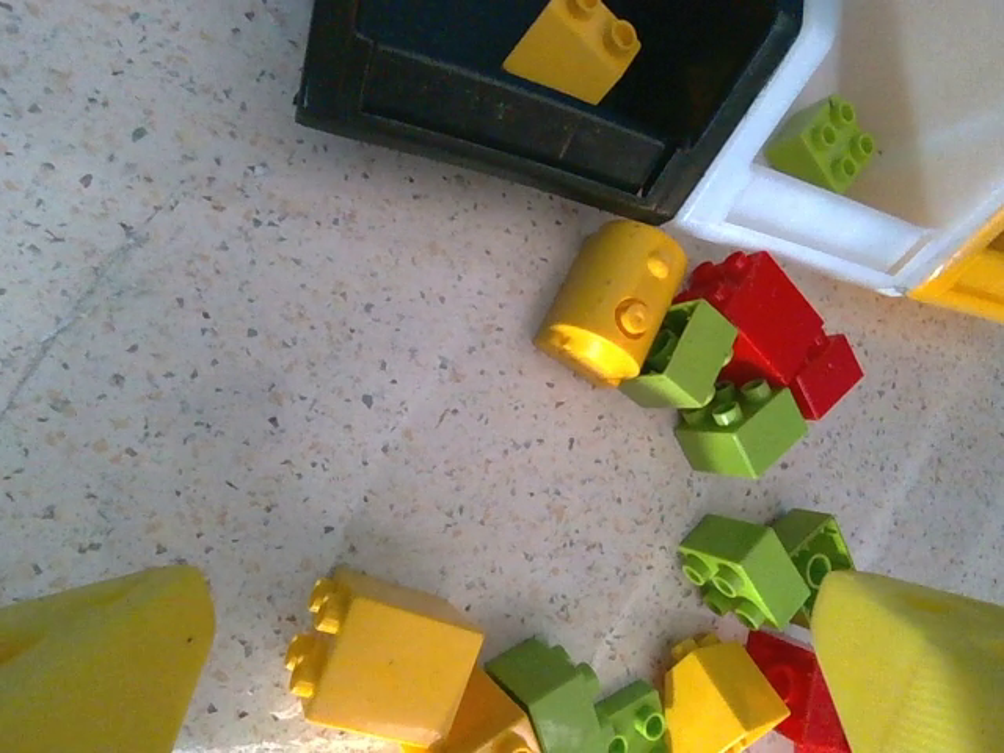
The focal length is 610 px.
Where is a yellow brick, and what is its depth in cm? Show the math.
Pixel: (385, 659)
Endpoints: (299, 635), (466, 691)
Size in the image = sqrt((466 - 299)**2 + (691 - 635)**2) = 176 px
True size ~ 4.8 cm
Distance = focal length * true size / size in the image = 610 * 4.8 / 176 = 16.6 cm
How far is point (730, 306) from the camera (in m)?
0.21
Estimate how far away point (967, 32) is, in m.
0.23
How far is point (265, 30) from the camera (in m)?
0.18
